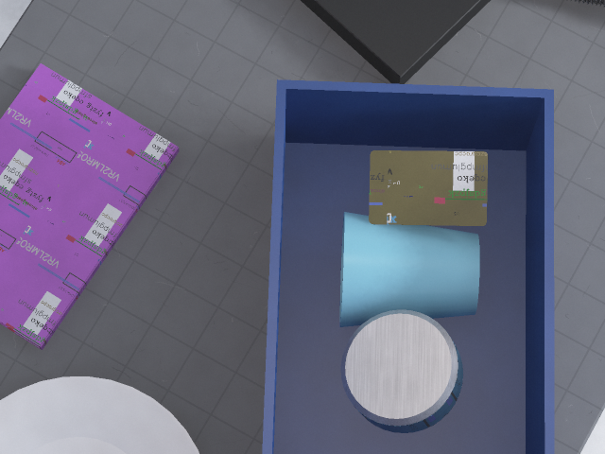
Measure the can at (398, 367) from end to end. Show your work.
Actual span: about 8.9 cm
Edges: (358, 327), (446, 415)
Span in pixels = sqrt((446 - 358)^2 + (415 - 327)^2) = 124 px
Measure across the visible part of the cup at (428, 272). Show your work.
Actual span: about 10.0 cm
Edges: (341, 269), (478, 274)
Span in pixels = sqrt((478 - 341)^2 + (274 - 269)^2) = 137 px
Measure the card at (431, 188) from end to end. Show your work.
Actual span: about 8.5 cm
Edges: (370, 187), (487, 189)
Span in pixels = sqrt((487 - 370)^2 + (189 - 187)^2) = 117 px
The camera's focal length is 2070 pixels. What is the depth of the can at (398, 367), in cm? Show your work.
Distance = focal length * actual span / span in pixels = 2070 * 8.9 / 124 = 148.6 cm
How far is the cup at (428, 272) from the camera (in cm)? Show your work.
Distance = focal length * actual span / span in pixels = 2070 * 10.0 / 137 = 151.1 cm
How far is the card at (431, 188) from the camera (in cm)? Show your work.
Distance = focal length * actual span / span in pixels = 2070 * 8.5 / 117 = 150.4 cm
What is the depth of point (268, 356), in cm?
143.7
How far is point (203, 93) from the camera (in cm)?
162.1
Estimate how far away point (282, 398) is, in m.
1.547
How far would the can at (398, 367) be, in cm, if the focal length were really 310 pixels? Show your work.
Distance = focal length * actual span / span in pixels = 310 * 8.9 / 124 = 22.2 cm
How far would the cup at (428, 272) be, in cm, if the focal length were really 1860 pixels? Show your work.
Distance = focal length * actual span / span in pixels = 1860 * 10.0 / 137 = 135.8 cm
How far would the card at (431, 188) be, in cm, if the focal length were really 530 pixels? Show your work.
Distance = focal length * actual span / span in pixels = 530 * 8.5 / 117 = 38.5 cm
